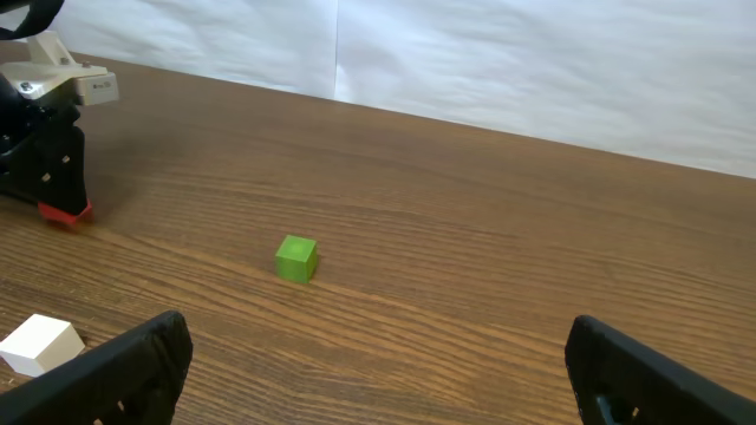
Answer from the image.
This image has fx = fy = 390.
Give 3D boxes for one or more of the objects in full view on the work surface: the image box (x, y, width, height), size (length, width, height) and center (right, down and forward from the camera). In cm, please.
green cube: [276, 235, 42, 48], [3.0, 2.7, 2.4], [-6.7, 4.1, 32.8] cm

